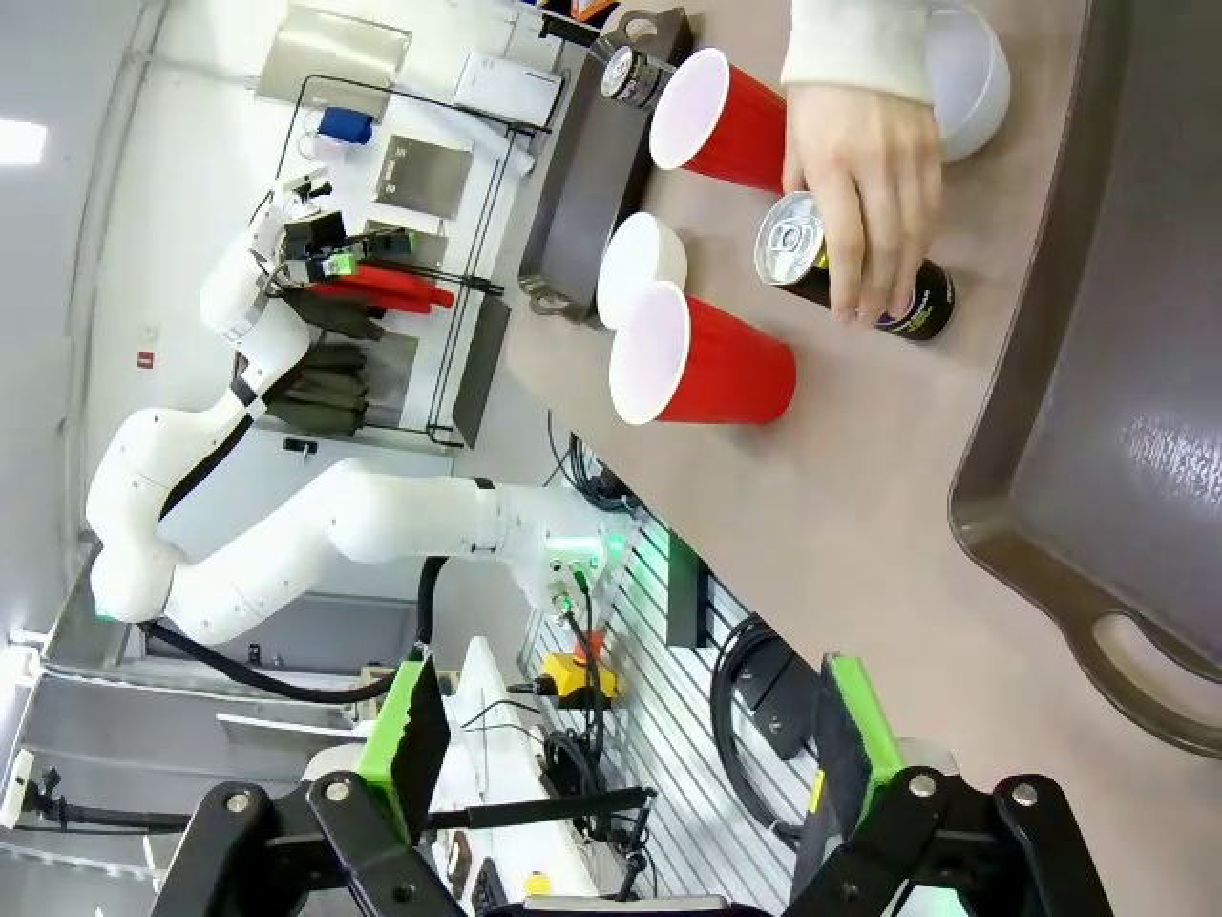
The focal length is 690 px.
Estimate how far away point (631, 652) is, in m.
0.896
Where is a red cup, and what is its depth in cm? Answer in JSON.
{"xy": [690, 363], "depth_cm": 41.9}
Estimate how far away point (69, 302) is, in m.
2.717
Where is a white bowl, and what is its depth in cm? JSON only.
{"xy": [642, 256], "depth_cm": 59.6}
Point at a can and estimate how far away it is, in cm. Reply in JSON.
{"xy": [634, 77], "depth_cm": 53.4}
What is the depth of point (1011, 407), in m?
0.308
